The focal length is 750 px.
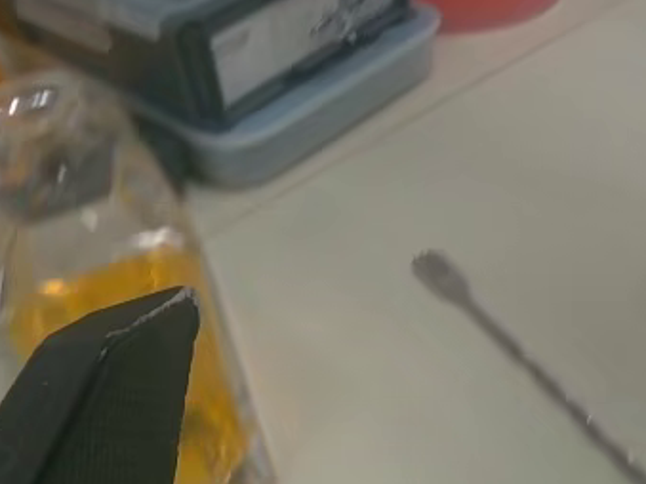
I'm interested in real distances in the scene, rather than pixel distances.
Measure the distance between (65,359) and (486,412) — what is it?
22.3 cm

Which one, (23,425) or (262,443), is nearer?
(23,425)

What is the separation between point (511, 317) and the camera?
307 mm

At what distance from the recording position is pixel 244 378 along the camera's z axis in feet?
1.01

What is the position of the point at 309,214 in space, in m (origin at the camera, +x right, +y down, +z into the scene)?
(-0.006, -0.014, 0.381)

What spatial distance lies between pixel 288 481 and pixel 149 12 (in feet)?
0.72

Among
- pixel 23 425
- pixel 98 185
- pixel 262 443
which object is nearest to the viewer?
pixel 23 425

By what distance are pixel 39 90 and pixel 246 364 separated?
149 mm

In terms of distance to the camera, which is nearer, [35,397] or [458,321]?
[35,397]

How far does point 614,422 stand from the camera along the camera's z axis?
0.26m

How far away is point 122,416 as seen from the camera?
77 mm

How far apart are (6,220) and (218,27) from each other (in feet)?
0.59

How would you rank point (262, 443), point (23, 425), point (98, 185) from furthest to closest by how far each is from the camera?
point (262, 443) > point (98, 185) > point (23, 425)

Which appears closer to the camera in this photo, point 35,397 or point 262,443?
point 35,397

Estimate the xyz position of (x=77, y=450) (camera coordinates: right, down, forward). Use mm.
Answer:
(-22, 18, 68)

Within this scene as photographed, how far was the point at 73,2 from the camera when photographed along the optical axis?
38.9 centimetres

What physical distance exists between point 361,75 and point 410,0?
0.07m

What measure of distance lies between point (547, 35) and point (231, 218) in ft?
0.80

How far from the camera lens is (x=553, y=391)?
27.6cm

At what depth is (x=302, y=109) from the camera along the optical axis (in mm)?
389

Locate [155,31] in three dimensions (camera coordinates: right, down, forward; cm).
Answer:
(-7.6, -9.5, 34.6)

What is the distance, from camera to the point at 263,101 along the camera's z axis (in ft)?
1.27

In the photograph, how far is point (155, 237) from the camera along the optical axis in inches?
7.95
